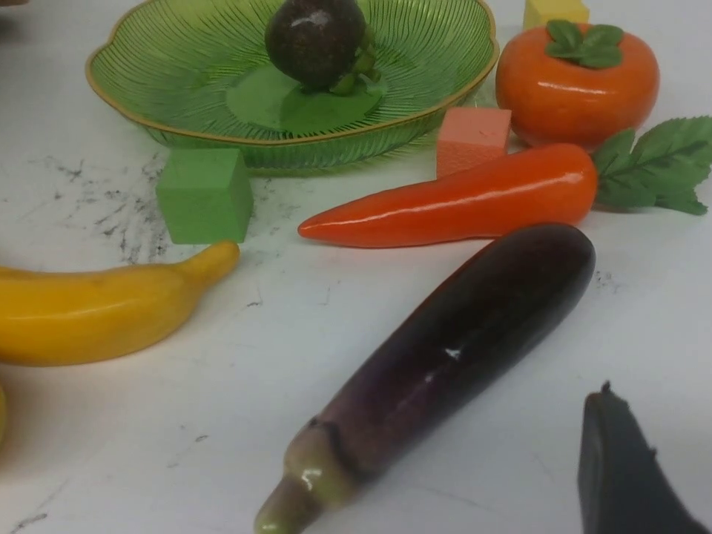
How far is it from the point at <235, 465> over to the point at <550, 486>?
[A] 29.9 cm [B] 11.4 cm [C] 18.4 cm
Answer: B
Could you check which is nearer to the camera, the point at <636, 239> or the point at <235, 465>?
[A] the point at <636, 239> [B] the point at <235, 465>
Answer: B
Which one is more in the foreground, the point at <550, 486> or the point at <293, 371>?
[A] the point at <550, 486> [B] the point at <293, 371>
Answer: A
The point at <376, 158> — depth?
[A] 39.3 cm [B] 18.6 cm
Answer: A
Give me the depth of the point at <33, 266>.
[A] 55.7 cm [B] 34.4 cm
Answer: B
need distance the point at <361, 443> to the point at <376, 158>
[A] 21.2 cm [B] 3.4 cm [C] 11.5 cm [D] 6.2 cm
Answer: A
